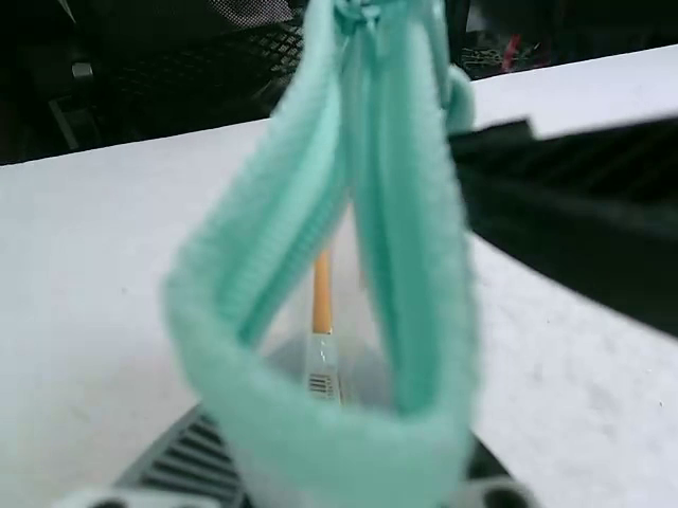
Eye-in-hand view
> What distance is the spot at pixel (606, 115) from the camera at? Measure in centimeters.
48.9 centimeters
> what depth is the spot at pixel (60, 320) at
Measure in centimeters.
31.6 centimeters
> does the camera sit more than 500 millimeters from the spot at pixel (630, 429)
No
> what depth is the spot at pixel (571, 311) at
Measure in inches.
12.2 inches
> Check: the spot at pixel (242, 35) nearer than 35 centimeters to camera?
No
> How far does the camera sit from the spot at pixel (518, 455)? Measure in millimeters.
245 millimeters
